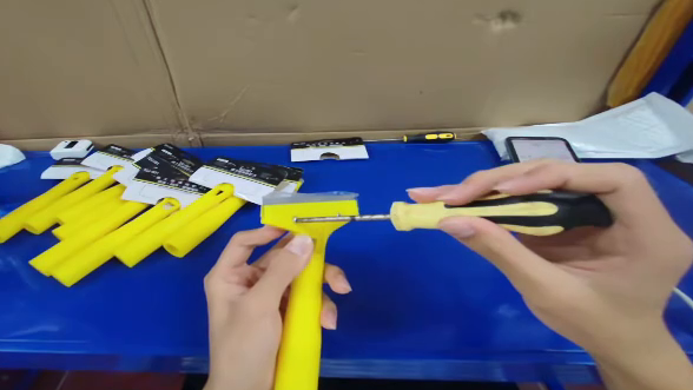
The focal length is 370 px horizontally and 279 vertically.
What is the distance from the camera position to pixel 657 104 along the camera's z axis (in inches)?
22.25

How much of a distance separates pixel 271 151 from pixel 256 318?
434 millimetres

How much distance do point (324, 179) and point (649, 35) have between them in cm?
47.7

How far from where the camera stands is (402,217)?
233 millimetres

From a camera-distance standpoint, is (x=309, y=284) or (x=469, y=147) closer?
(x=309, y=284)

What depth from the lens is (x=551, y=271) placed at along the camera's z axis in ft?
0.68

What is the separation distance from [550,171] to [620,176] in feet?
0.08

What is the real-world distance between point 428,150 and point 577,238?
15.61 inches

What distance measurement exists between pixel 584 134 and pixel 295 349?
549mm

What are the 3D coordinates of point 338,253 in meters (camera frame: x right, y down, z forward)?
(-0.013, 0.088, 0.463)

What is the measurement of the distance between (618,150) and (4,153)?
936 millimetres

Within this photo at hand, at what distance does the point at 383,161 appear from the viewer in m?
0.57

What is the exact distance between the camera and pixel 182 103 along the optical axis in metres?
0.51

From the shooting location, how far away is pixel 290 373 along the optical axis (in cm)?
27.0

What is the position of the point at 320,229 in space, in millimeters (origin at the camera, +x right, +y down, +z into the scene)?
(-22, 34, 296)

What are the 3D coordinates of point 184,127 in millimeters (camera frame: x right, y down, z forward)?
(-261, -143, 552)

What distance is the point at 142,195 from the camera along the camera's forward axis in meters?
0.41

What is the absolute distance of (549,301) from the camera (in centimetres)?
21.1

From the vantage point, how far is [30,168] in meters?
0.54
